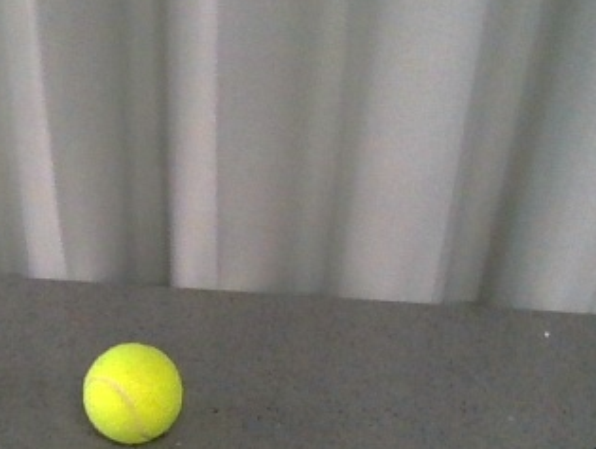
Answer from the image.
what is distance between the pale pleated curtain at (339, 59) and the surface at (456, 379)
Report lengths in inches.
approx 10.9in
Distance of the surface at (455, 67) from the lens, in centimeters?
Somewhere near 62.0cm.
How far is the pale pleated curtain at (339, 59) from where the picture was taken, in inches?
Around 25.6in.
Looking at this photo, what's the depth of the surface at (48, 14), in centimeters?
Estimated at 58.0cm.
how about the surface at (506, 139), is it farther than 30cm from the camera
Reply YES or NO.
YES.
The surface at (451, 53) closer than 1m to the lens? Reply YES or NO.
YES.
